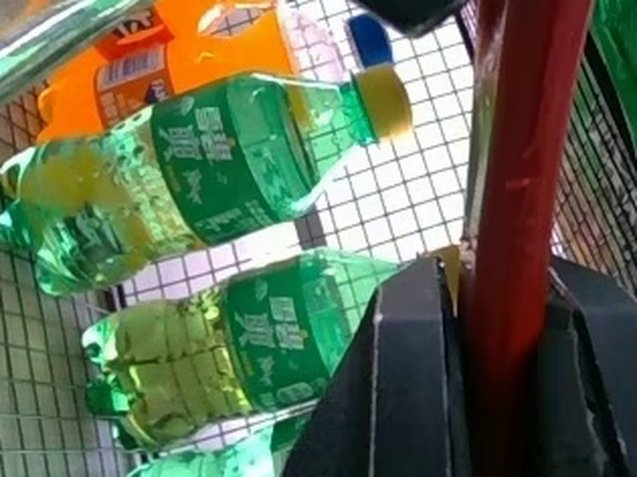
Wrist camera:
### At which pixel can you see a red bar, and how far away, in centimeters? Not visible? Then just say unknown.
(547,89), 6.4cm

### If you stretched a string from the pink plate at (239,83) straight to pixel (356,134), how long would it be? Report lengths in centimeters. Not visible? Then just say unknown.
unknown

### Please compute the straight-line distance between pixel (544,215) and pixel (350,421). Report lengths in centimeters.
2.4

